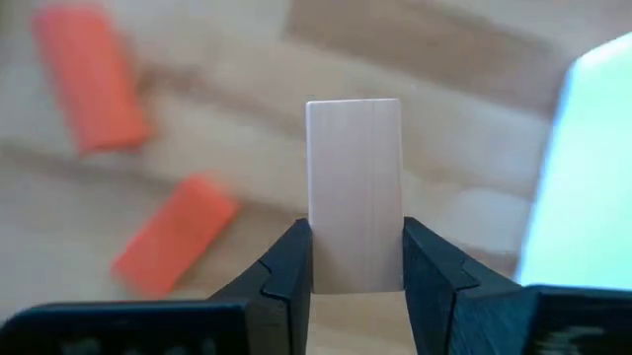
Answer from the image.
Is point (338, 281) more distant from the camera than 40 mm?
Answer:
Yes.
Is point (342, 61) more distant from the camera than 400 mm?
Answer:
No.
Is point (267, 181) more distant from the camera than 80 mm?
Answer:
Yes.
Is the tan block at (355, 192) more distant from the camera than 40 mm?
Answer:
Yes.
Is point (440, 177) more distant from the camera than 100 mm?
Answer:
Yes.
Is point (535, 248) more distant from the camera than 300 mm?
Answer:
No.
